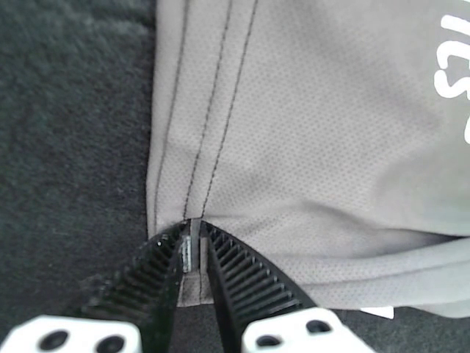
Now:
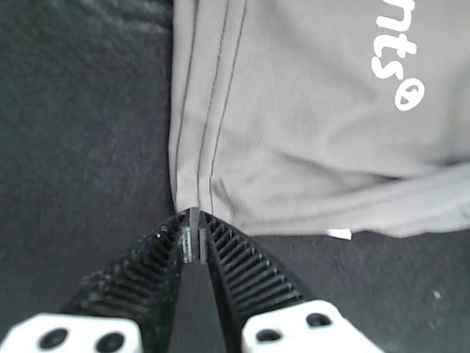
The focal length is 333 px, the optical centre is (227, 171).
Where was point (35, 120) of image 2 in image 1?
out of view
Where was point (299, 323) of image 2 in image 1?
on the gripper
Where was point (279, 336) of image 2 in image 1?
on the gripper
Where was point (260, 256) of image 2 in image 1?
on the gripper
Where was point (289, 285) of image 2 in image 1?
on the gripper
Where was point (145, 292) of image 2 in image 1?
on the gripper
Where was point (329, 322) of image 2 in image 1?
on the gripper
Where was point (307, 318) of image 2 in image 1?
on the gripper
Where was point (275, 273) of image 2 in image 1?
on the gripper
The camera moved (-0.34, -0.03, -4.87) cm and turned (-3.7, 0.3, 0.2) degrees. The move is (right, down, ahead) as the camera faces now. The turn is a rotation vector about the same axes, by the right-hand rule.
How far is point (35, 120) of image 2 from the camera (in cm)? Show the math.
Same point in image 1: out of view, so can't triangulate
Estimated depth ≈ 15.7 cm
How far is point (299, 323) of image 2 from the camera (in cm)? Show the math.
Same point in image 1: it moves with the camera, so can't triangulate
Estimated depth ≈ 7.7 cm
